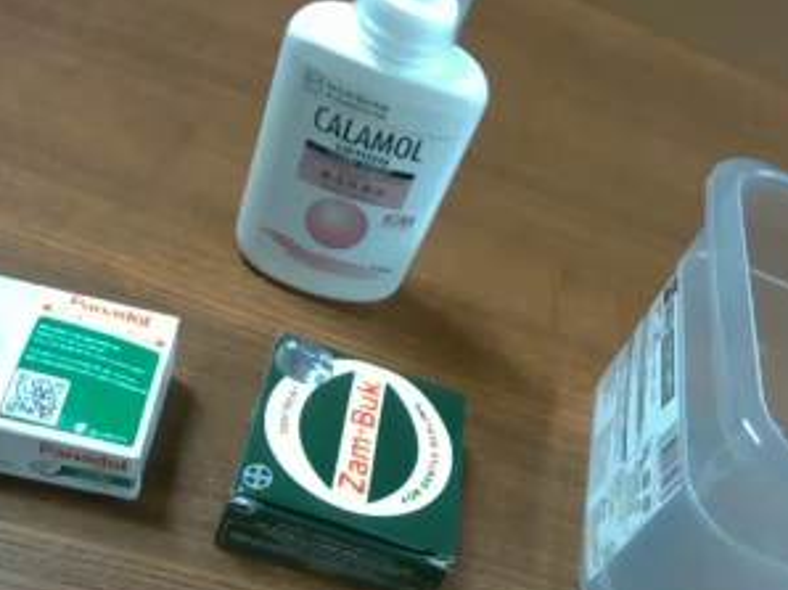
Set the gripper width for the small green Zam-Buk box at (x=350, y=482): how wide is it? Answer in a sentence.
The small green Zam-Buk box at (x=350, y=482) is approximately 2.4in in width.

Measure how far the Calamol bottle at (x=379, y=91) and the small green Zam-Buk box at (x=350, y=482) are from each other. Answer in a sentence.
The distance of the Calamol bottle at (x=379, y=91) from the small green Zam-Buk box at (x=350, y=482) is about 4.4in.

